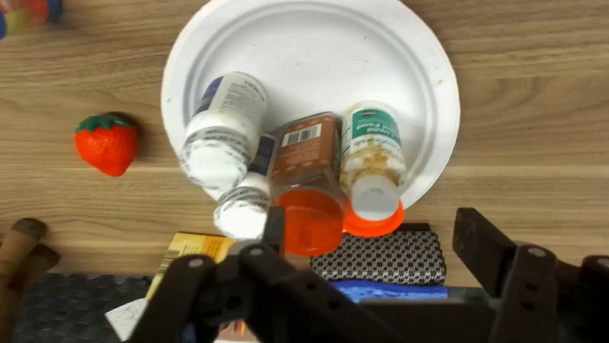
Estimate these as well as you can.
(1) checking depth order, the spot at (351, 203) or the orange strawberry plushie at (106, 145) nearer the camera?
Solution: the spot at (351, 203)
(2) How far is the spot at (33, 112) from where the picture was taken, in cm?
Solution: roughly 30.0 centimeters
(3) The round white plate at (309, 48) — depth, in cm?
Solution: roughly 24.1 centimeters
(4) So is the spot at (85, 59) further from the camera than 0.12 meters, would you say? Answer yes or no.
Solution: yes
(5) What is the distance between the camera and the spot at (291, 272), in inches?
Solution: roughly 4.0 inches
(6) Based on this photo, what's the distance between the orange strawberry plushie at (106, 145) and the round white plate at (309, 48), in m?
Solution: roughly 0.170 meters
